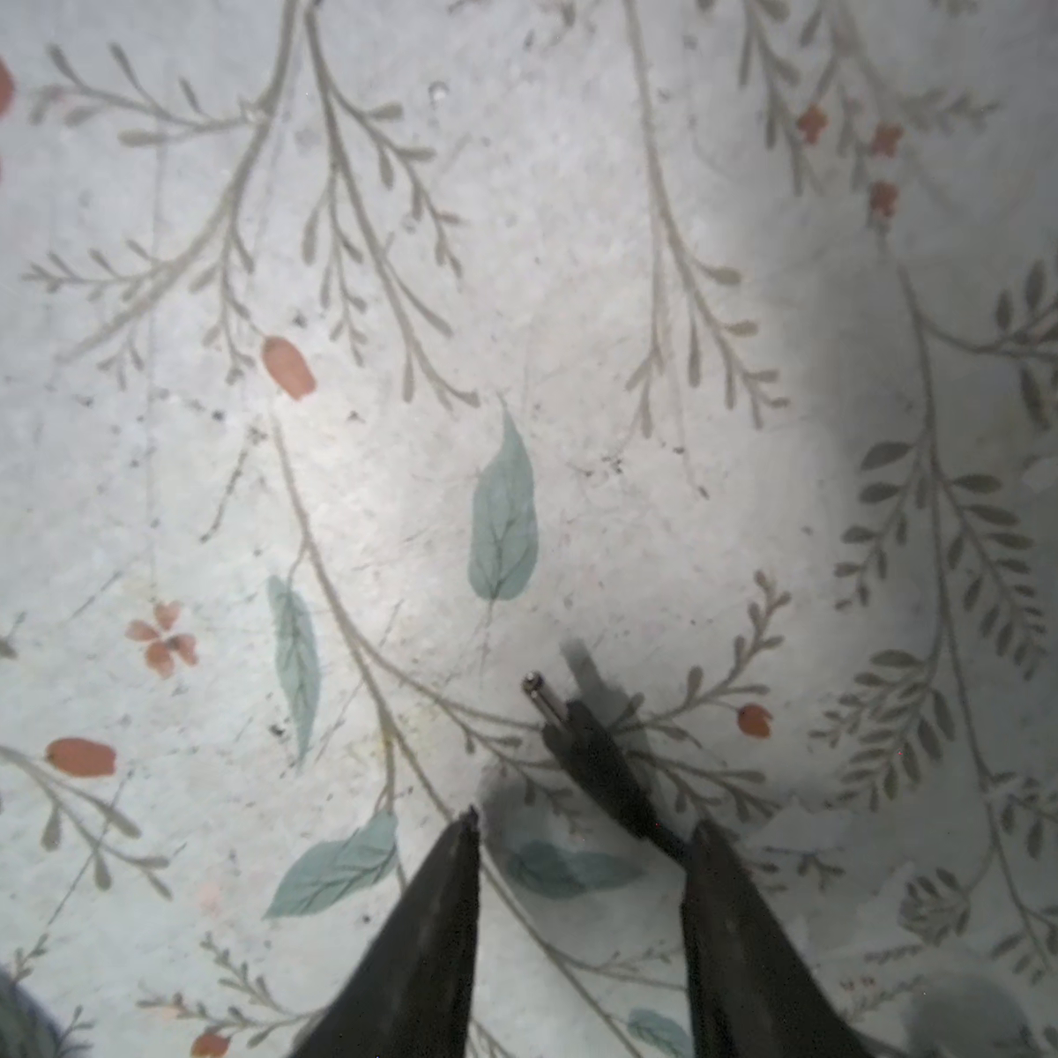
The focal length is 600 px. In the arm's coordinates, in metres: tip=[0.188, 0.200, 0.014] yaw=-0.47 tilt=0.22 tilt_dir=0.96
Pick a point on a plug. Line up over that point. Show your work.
Plug: at (577, 737)
Where the gripper would land: (574, 818)
Offset right in the image ≈ 0.000 m
Offset up in the image ≈ 0.015 m
Image right, in the arm's axes = (cos(yaw), sin(yaw)) = (cos(-0.47), sin(-0.47)) = (0.892, -0.453)
Image up, in the arm's axes = (-sin(yaw), cos(yaw)) = (0.453, 0.892)
Move = offset right × image right + offset up × image up = 0.000 × (0.892, -0.453) + 0.015 × (0.453, 0.892) = (0.007, 0.013) m
New position = tip + move = (0.188, 0.200) + (0.007, 0.013) = (0.195, 0.213) m
Distance to move = √(0.007² + 0.013²) = 0.015 m
Lined up before the move (within 0.02 m)? 0.015 < 0.02, so yes
